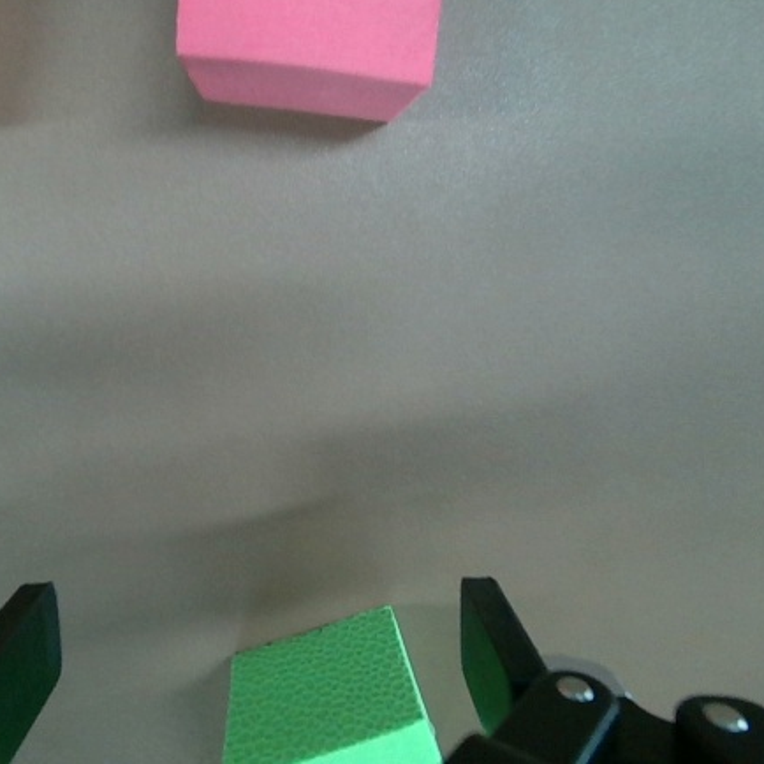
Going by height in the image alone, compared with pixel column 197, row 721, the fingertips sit higher.
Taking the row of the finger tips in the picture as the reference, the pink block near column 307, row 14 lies above it.
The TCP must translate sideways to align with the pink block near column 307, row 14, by 1.1 centimeters to the right.
